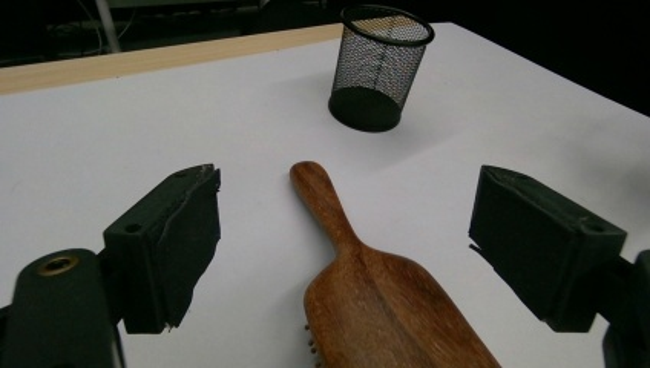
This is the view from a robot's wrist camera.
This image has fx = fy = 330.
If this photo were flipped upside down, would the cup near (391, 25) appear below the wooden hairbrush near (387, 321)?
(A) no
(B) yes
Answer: B
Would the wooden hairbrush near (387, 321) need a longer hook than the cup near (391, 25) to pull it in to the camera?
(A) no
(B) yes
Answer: A
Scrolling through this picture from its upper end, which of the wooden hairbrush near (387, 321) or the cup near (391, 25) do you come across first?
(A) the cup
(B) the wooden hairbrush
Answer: A
